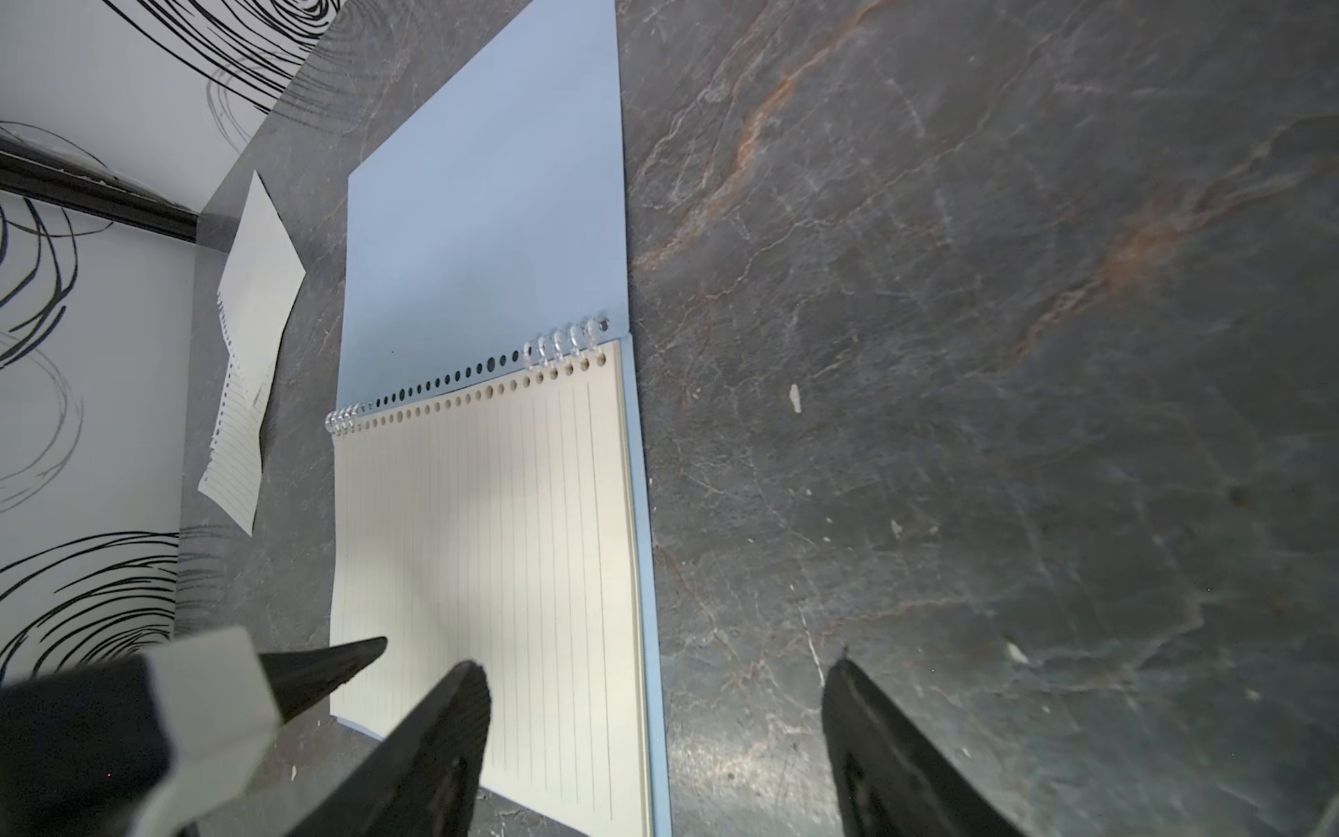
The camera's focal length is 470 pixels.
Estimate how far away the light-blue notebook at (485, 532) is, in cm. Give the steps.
True size ≈ 36.1 cm
Edges: (456, 74), (502, 792)
Size in the image = √((502 - 456)² + (792 - 74)²) = 719 px
Depth = focal length · true size / size in the image = 470 · 36.1 / 719 = 23.6 cm
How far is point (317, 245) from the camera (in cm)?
38.8
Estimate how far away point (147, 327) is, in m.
0.627
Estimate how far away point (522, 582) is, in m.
0.217
